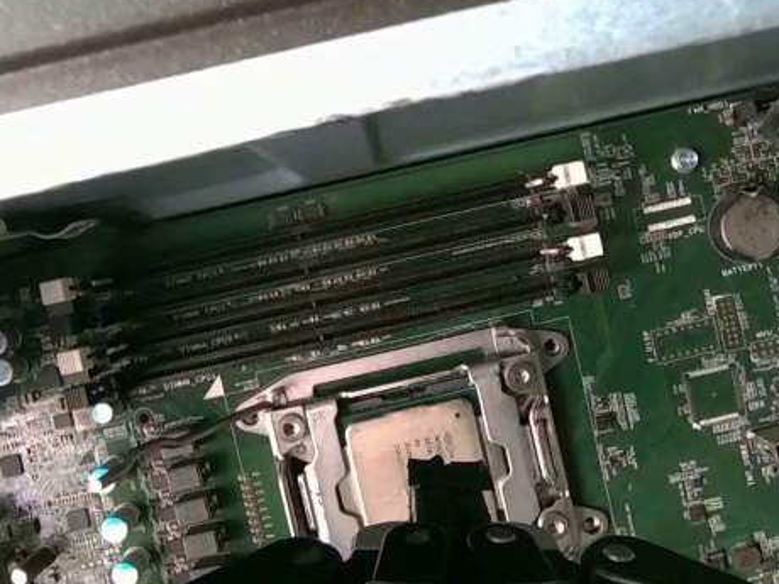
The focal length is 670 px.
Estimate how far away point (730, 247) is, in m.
0.198
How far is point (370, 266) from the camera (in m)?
0.201
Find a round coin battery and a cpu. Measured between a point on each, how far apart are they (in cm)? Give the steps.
Round coin battery: at (749, 224), depth: about 19.8 cm
Cpu: at (407, 447), depth: about 19.5 cm
Gap in the image plane: about 12.1 cm
Depth gap = 19.8 - 19.5 = 0.3 cm
Total distance = sqrt(gap in the image plane^2 + depth gap^2) = sqrt(12.1^2 + 0.3^2) = 12.1 cm
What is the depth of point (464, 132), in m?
0.172
